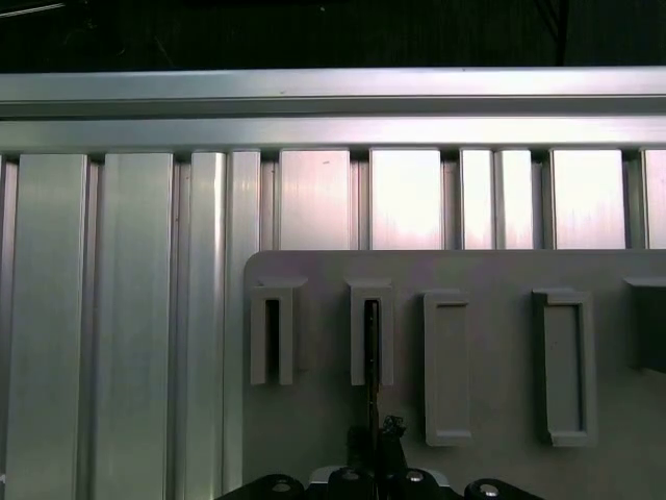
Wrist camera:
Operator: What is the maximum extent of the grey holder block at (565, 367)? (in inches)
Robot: Approximately 2.4 in.
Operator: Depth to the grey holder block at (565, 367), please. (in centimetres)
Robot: Approximately 16.0 cm.
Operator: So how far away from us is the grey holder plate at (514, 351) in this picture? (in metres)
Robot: Approximately 0.168 m.
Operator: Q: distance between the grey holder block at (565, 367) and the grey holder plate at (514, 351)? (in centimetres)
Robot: Approximately 1.9 cm.
